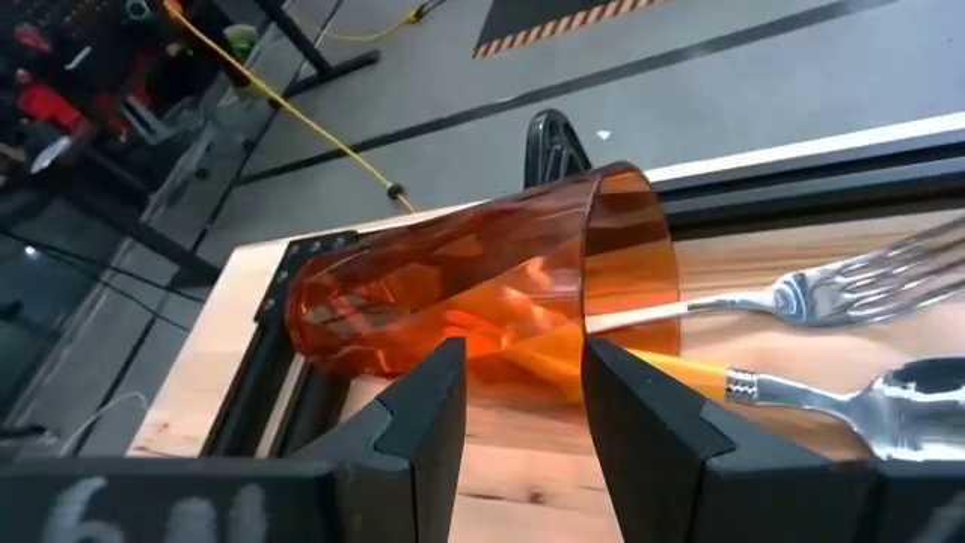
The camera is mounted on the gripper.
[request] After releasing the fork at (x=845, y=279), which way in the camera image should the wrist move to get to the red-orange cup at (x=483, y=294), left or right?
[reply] Left.
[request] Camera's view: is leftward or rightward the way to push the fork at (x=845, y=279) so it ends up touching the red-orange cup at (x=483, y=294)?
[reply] Leftward.
